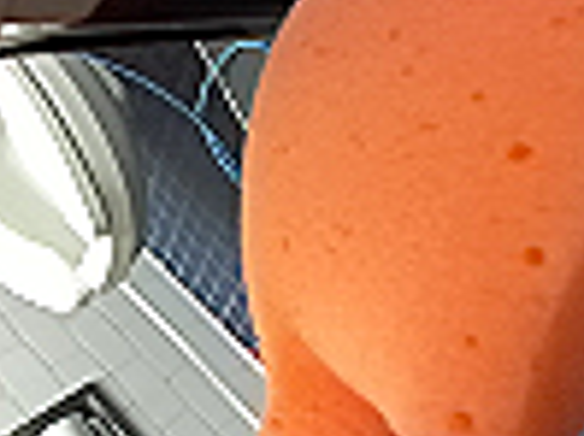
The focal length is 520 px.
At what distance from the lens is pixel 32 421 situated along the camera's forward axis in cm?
110.4

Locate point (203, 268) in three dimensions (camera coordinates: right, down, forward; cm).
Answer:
(-20.0, 11.6, 121.7)

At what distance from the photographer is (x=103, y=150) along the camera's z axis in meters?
0.655

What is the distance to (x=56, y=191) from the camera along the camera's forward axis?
2.894 ft

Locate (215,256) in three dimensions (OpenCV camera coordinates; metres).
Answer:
(-0.167, 0.086, 1.173)

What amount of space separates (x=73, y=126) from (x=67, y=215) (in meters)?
0.272

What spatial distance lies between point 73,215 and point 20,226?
0.311 feet

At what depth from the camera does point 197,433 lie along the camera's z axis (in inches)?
45.27

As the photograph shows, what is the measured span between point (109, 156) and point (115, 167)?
0.016m

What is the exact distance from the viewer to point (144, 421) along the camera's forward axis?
45.09 inches

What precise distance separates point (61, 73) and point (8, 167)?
343 mm

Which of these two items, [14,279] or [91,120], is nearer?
[91,120]

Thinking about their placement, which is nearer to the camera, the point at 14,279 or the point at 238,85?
the point at 238,85

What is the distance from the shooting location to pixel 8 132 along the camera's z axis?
90.1 centimetres

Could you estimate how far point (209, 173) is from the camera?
1.080m

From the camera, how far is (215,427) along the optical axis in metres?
1.165

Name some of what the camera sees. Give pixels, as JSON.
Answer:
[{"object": "blue cable", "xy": [191, 114]}, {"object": "orange-red sponge", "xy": [504, 191]}]
